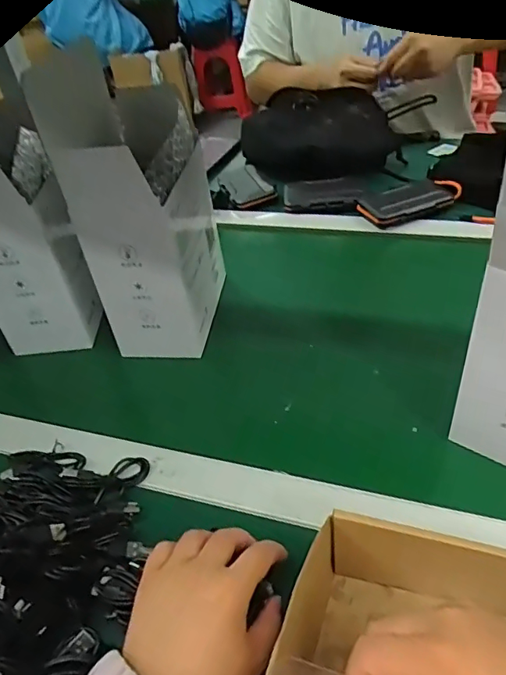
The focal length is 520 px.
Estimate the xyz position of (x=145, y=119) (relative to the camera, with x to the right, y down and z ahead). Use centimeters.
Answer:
(-14.2, -28.8, 68.8)

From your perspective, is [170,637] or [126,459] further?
[126,459]

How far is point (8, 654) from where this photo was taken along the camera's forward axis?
33.0 cm

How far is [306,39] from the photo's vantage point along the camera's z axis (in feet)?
3.345

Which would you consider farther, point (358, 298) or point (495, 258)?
point (358, 298)

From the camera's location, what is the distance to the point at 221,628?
0.309 metres

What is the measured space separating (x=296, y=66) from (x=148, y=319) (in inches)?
31.08

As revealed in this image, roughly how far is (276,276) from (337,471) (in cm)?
33.8

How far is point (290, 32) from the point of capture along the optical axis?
3.356 feet

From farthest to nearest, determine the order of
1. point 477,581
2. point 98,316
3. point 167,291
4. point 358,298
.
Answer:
point 358,298
point 98,316
point 167,291
point 477,581

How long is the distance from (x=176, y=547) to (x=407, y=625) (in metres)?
0.165

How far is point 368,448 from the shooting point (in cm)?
86.3

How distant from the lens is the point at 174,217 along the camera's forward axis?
0.480 metres

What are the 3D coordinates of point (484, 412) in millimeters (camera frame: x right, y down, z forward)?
(185, 59, 414)

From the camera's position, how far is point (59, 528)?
0.388 meters

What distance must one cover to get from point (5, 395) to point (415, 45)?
2.714 feet

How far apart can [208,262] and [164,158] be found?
149mm

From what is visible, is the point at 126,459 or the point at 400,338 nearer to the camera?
the point at 126,459

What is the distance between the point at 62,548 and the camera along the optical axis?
388 mm

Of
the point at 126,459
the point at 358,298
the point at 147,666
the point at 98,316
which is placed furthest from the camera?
the point at 358,298

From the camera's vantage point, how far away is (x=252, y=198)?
32.37 inches

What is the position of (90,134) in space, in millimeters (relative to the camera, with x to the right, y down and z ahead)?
(-156, -194, 497)

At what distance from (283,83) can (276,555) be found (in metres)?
1.013
